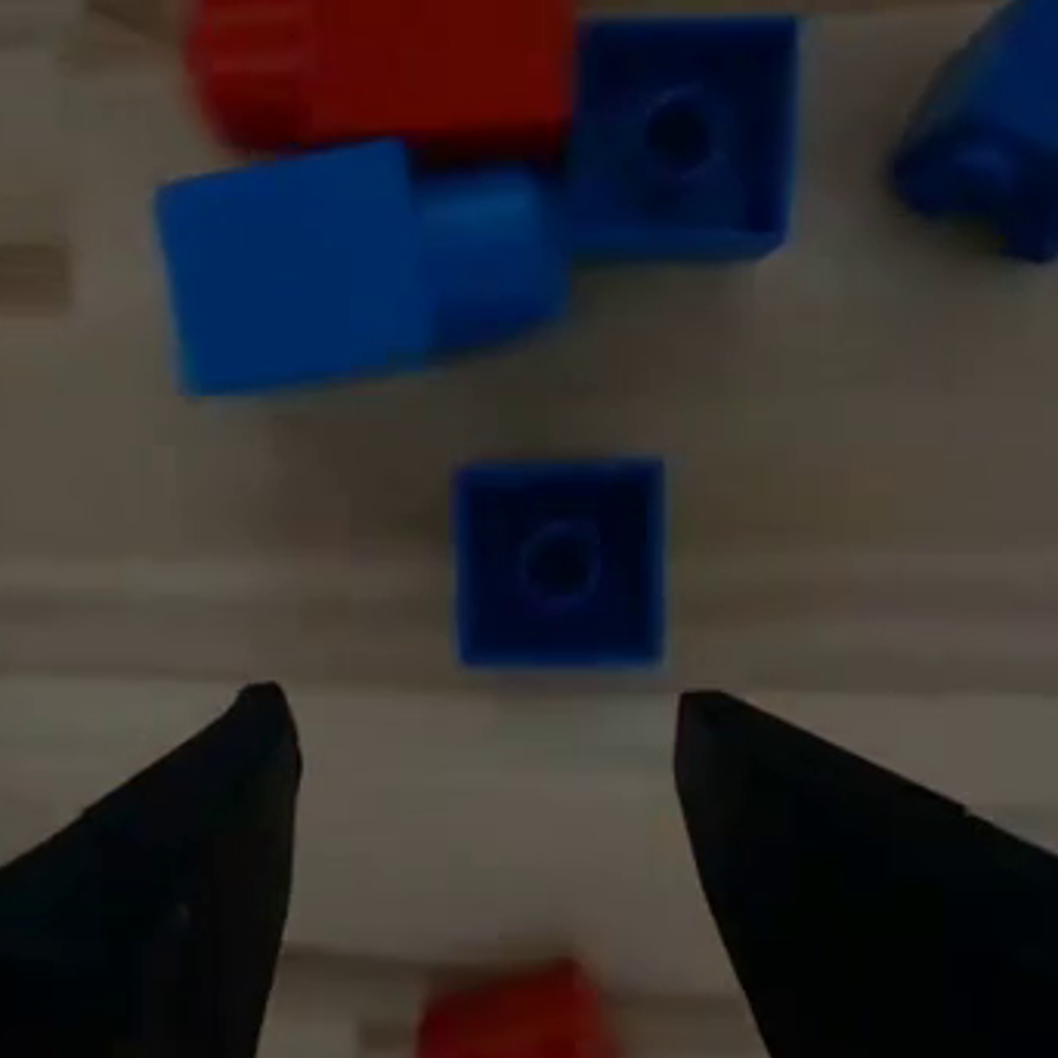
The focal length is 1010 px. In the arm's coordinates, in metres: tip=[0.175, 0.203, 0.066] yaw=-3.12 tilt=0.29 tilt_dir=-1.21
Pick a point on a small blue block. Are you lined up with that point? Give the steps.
Small blue block: pixel (561, 524)
Going straight down, the gripper lands at: (503, 666)
Error right in the picture ~ 0.009 m
Error up in the picture ~ 0.023 m
Picture right, in the arm's axes = (cos(yaw), sin(yaw)) = (cos(-3.12), sin(-3.12)) = (-1.000, -0.022)
Picture up, in the arm's axes = (-sin(yaw), cos(yaw)) = (0.022, -1.000)
Move = error right * picture right + error up * picture up = 0.009 * (-1.000, -0.022) + 0.023 * (0.022, -1.000) = (-0.008, -0.023) m
Target = tip + move = (0.175, 0.203) + (-0.008, -0.023) = (0.167, 0.180) m
Length of the move = sqrt((-0.008)**2 + (-0.023)**2) = 0.024 m
Lined up (within 0.02 m)? 0.024 >= 0.02, so no
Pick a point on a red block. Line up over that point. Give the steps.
Red block: pixel (518, 1053)
Going straight down, the gripper lands at: (503, 666)
Error right in the picture ~ 0.004 m
Error up in the picture ~ -0.069 m
Picture right, in the arm's axes = (cos(yaw), sin(yaw)) = (cos(-3.12), sin(-3.12)) = (-1.000, -0.022)
Picture up, in the arm's axes = (-sin(yaw), cos(yaw)) = (0.022, -1.000)
Move = error right * picture right + error up * picture up = 0.004 * (-1.000, -0.022) + (-0.069) * (0.022, -1.000) = (-0.006, 0.069) m
Target = tip + move = (0.175, 0.203) + (-0.006, 0.069) = (0.169, 0.272) m
Length of the move = sqrt((-0.006)**2 + 0.069**2) = 0.069 m
Already lined up (within 0.02 m)? 0.069 >= 0.02, so no
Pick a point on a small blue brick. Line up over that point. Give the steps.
Small blue brick: pixel (348, 267)
Going straight down, the gripper lands at: (503, 666)
Error right in the picture ~ -0.022 m
Error up in the picture ~ 0.059 m
Picture right, in the arm's axes = (cos(yaw), sin(yaw)) = (cos(-3.12), sin(-3.12)) = (-1.000, -0.022)
Picture up, in the arm's axes = (-sin(yaw), cos(yaw)) = (0.022, -1.000)
Move = error right * picture right + error up * picture up = -0.022 * (-1.000, -0.022) + 0.059 * (0.022, -1.000) = (0.023, -0.059) m
Target = tip + move = (0.175, 0.203) + (0.023, -0.059) = (0.198, 0.144) m
Length of the move = sqrt(0.023**2 + (-0.059)**2) = 0.063 m
Already lined up (within 0.02 m)? 0.063 >= 0.02, so no
